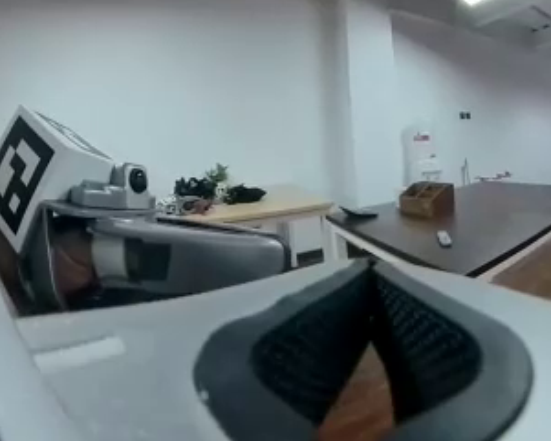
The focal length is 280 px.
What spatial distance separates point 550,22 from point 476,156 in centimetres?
283.7

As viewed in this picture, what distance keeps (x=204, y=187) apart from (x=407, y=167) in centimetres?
197.6

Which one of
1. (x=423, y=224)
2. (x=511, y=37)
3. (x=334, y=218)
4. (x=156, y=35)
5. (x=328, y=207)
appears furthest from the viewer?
(x=511, y=37)

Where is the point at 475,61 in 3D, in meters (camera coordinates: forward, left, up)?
(2.534, -2.535, 1.963)

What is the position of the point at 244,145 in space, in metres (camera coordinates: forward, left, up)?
(2.315, 0.273, 0.604)

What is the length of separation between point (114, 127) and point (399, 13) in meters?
2.95

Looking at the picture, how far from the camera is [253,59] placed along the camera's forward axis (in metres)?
2.12

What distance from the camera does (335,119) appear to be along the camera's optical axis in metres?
2.40

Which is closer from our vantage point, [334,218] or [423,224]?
[423,224]

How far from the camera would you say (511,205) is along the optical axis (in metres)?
0.92

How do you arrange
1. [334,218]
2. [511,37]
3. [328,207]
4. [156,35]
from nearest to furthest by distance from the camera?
[334,218]
[328,207]
[156,35]
[511,37]

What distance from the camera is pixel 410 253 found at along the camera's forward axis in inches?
28.91

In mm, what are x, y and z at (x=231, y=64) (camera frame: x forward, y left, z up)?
(2110, 427, 1235)

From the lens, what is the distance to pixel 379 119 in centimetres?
224.8

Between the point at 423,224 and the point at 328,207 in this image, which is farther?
the point at 328,207

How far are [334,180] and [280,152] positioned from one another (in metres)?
0.56

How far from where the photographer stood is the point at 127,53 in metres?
1.94

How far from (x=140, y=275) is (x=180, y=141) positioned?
226.4 cm

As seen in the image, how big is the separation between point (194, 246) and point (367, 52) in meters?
2.56

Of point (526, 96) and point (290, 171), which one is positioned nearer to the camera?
point (290, 171)

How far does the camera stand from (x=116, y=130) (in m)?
2.09

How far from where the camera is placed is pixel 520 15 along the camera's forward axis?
2184 mm

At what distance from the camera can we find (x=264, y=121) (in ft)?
7.52
